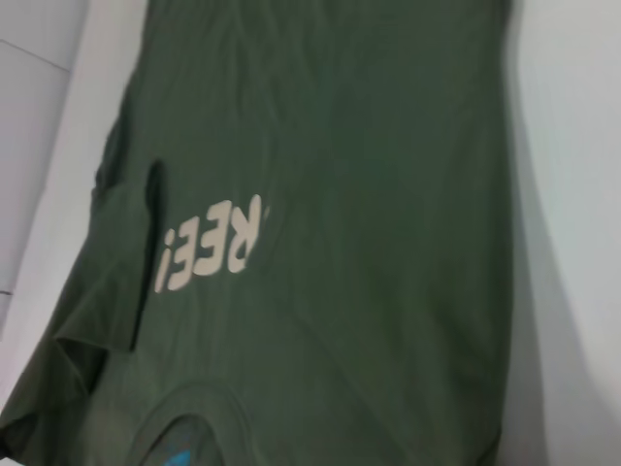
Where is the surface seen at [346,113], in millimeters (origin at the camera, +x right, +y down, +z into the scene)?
(17, -68, 326)

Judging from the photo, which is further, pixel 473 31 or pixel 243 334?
pixel 243 334

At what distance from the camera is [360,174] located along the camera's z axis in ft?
0.99

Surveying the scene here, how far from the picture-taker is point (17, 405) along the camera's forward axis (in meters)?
0.48

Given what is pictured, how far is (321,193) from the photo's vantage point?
12.72 inches

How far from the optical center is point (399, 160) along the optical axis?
0.28m

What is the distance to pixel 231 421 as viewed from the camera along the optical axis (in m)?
0.32

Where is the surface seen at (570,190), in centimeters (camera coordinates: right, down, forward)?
(9.2, -1.6, 21.4)

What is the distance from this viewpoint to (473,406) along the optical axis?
21.3 centimetres

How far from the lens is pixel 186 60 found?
1.823 ft

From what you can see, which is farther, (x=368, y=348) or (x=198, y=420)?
(x=198, y=420)

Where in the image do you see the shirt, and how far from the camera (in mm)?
[369,194], 290 mm

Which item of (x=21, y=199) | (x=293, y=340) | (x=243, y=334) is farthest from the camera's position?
(x=21, y=199)

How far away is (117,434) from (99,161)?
0.39 m

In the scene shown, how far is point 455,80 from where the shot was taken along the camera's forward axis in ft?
0.87

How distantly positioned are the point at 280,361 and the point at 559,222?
157mm

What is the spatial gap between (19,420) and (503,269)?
431 mm

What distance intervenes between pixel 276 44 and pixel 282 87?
46 millimetres
